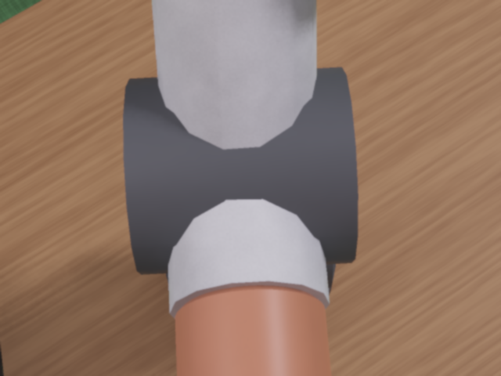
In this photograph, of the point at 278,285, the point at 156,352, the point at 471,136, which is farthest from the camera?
the point at 471,136

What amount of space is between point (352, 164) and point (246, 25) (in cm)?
7.9

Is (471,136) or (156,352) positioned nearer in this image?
(156,352)

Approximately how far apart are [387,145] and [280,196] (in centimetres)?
38.0

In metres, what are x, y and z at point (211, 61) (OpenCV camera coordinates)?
(-0.016, -0.054, 0.451)

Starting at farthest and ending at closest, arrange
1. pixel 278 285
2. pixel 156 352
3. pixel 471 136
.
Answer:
pixel 471 136
pixel 156 352
pixel 278 285

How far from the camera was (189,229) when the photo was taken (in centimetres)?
47.6

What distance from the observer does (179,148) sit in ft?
1.543

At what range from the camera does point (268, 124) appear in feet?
1.533

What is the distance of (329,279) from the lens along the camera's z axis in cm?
67.6

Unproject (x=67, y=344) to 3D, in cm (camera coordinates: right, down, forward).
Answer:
(-13.4, 11.5, 78.2)

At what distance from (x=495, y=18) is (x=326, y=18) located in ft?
0.454

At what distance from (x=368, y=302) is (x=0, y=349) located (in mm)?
273

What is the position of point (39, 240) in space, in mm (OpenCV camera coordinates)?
(-161, 40, 812)

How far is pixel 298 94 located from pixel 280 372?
4.80 inches

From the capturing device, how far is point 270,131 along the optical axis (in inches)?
18.48

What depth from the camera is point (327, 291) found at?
487 mm

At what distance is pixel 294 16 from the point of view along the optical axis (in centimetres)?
45.1

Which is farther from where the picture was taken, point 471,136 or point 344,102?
point 471,136

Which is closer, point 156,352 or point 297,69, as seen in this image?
point 297,69

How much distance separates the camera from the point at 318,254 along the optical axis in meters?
0.479

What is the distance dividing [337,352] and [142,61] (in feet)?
0.932

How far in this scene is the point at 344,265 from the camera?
31.53 inches
